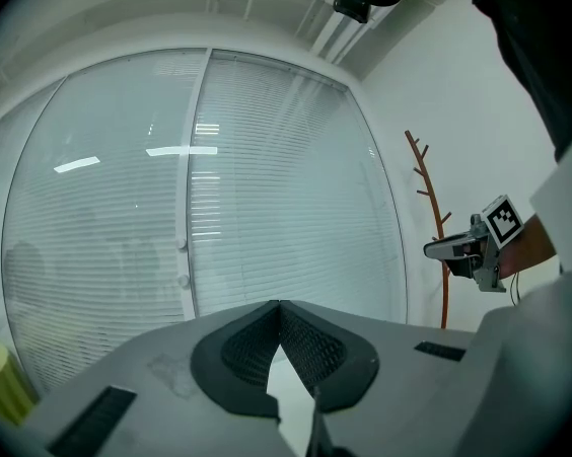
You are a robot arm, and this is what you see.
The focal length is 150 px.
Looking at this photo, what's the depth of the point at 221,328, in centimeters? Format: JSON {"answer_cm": 6.4}
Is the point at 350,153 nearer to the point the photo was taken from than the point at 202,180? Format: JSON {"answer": false}
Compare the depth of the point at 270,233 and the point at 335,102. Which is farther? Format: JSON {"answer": "point at 335,102"}
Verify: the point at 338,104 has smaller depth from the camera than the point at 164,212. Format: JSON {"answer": false}
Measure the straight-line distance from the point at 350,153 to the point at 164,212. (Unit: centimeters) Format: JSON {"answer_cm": 84.9}
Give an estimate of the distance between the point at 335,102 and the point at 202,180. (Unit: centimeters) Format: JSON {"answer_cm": 92.9}
